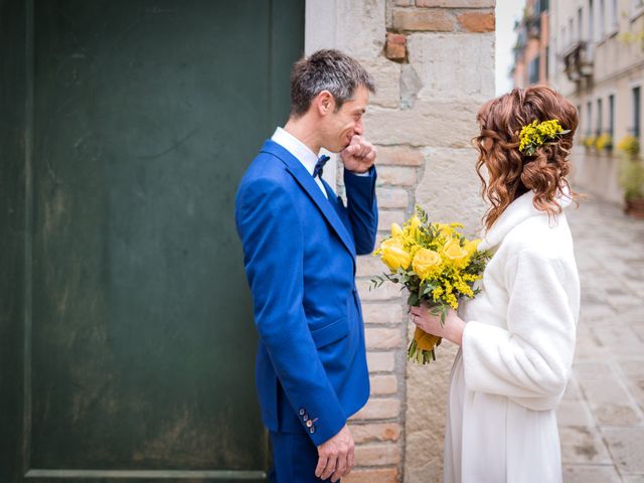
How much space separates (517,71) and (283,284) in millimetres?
50802

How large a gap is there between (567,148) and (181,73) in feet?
5.66

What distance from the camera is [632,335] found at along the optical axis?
21.9 ft

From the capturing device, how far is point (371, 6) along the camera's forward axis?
9.20ft

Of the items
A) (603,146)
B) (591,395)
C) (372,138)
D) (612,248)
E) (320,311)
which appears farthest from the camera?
(603,146)

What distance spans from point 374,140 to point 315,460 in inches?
54.2

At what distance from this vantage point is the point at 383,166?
9.47 ft

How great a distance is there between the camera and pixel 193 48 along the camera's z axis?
295 centimetres

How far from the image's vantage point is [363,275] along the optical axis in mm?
2902

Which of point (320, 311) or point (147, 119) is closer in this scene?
point (320, 311)

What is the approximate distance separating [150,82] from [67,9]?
46 cm

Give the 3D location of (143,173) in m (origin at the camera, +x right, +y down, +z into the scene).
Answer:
(-0.79, -0.30, 3.00)

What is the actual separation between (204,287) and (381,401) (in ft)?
3.07

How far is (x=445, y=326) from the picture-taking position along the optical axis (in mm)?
2043

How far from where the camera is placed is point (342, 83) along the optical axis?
203 centimetres

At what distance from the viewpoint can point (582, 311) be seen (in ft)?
24.8

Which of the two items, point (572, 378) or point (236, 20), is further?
point (572, 378)

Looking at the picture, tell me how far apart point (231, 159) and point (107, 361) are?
107cm

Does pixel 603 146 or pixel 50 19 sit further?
pixel 603 146

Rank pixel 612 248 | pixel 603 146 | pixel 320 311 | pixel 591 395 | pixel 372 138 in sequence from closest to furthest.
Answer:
pixel 320 311
pixel 372 138
pixel 591 395
pixel 612 248
pixel 603 146

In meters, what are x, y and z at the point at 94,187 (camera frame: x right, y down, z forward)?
(-1.01, -0.24, 3.00)

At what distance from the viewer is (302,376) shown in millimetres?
1837

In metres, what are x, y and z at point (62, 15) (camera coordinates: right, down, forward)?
(-1.11, -0.97, 2.92)
